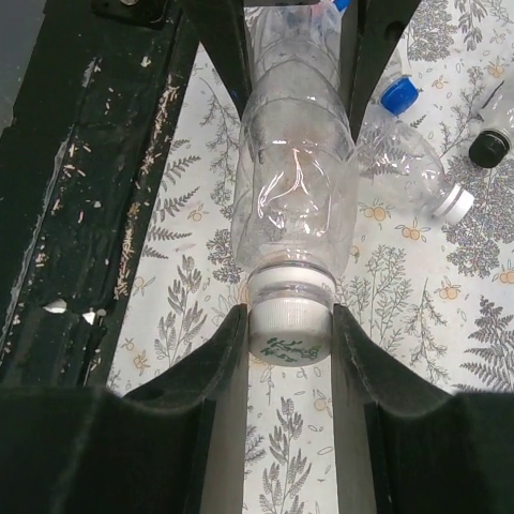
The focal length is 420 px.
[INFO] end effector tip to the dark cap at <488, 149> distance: 30 cm
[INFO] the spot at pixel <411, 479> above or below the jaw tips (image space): below
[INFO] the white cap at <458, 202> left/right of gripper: right
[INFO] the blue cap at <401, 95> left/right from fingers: 9 cm to the right
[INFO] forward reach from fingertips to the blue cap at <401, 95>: 26 cm
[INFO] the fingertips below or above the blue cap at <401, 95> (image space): below
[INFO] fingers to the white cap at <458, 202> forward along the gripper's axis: 17 cm
